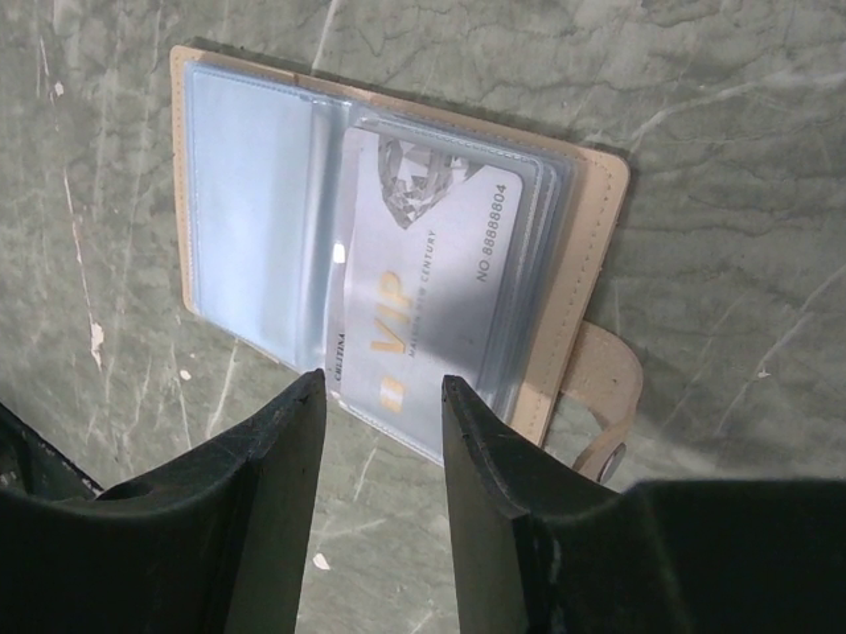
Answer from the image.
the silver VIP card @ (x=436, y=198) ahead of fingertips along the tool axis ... 3.4 cm
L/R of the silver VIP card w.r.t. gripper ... right
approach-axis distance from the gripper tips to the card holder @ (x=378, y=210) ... 4.1 cm
